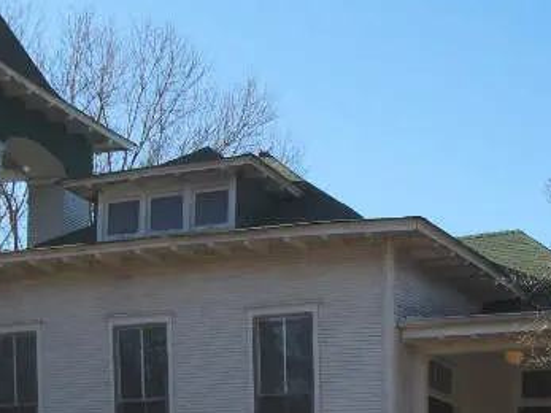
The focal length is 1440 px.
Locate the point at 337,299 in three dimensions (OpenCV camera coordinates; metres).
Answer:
(0.91, 1.37, 21.17)

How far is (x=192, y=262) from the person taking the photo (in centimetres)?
2239

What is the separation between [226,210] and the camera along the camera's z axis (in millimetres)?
22859

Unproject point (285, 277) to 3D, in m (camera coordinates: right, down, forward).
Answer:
(0.14, 1.06, 21.69)

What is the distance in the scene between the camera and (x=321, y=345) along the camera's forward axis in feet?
69.6

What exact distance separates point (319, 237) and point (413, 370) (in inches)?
99.4

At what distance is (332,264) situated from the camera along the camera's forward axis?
21.3m

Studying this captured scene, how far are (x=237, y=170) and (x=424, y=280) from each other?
3.38 meters

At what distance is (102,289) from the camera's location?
23.2 meters

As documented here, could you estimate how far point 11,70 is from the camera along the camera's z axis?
25841mm

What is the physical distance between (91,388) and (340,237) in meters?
5.11

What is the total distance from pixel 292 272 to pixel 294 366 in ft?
4.61

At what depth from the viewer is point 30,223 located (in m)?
29.0

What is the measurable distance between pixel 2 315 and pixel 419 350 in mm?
7124

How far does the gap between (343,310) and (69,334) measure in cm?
492

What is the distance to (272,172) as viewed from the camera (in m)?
23.0

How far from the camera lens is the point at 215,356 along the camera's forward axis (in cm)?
2213

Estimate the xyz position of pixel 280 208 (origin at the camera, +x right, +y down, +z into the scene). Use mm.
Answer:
(80, 41, 23753)
